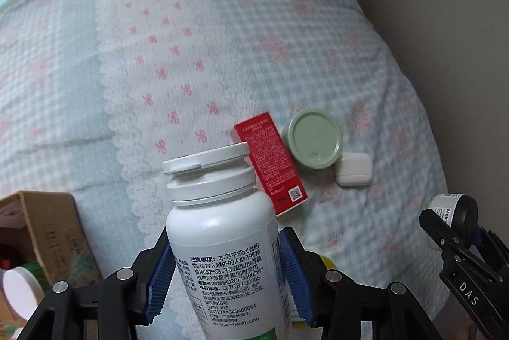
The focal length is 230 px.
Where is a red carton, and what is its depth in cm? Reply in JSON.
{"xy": [270, 159], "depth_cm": 23.2}
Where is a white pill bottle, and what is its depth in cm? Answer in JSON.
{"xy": [221, 223], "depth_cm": 8.4}
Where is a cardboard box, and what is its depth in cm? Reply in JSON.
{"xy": [40, 223], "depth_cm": 15.1}
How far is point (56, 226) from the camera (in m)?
0.177
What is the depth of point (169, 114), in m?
0.259
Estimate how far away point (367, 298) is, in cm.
6.6
